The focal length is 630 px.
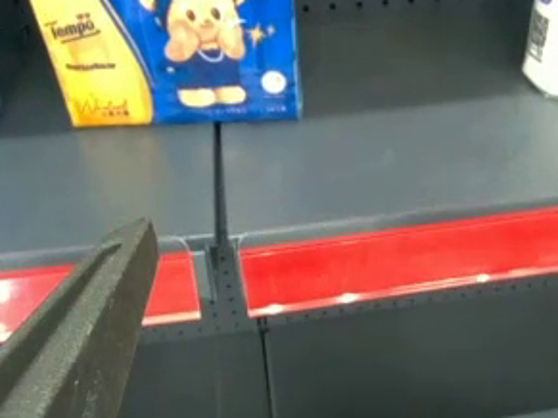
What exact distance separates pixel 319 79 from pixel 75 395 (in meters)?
0.439

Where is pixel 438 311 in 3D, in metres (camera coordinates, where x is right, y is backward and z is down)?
(0.221, -0.835, 0.142)

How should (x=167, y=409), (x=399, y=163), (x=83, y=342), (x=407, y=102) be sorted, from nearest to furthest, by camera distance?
(x=83, y=342) → (x=399, y=163) → (x=407, y=102) → (x=167, y=409)

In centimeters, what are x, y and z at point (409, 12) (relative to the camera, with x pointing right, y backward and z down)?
(12.5, -59.5, -18.4)

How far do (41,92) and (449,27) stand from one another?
1.144ft

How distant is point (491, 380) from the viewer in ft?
2.428

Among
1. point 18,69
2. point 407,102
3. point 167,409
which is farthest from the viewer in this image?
point 167,409

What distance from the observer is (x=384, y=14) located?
0.595 m

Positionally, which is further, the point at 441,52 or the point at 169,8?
the point at 441,52

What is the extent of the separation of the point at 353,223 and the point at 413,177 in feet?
0.206

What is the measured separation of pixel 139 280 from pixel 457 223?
266mm

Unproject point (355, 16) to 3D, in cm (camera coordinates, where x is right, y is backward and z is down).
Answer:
(7.4, -59.5, -17.8)

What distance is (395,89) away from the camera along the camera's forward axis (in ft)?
1.606

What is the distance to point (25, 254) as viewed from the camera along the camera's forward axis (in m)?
0.351

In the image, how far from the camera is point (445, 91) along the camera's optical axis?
482mm

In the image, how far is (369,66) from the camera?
1.709 feet

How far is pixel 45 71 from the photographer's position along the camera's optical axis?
54.4 centimetres

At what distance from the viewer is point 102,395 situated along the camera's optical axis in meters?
0.105

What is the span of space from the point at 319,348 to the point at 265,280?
0.475 metres

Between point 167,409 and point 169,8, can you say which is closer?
point 169,8

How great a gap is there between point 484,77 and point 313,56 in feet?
0.471

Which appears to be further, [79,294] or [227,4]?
[227,4]

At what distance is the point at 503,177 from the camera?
385 millimetres
